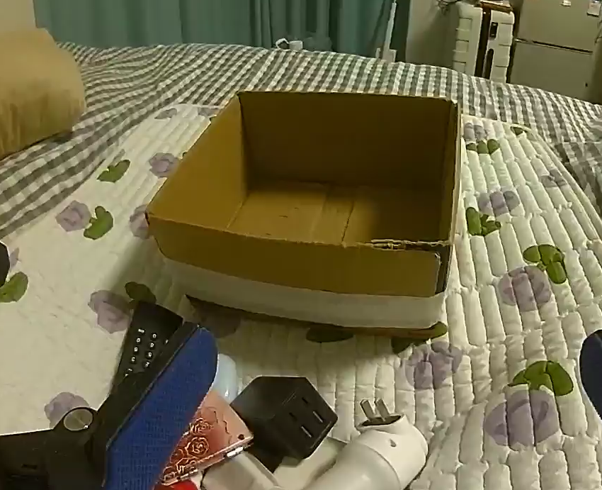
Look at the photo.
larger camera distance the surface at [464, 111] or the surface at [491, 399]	surface at [464, 111]
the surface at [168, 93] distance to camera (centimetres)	62.3
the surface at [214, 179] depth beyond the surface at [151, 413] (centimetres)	32.1
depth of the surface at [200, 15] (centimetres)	180.2
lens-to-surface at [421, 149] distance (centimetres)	40.8
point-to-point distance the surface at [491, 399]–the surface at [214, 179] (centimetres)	29.9
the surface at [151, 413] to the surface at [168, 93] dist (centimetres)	62.5
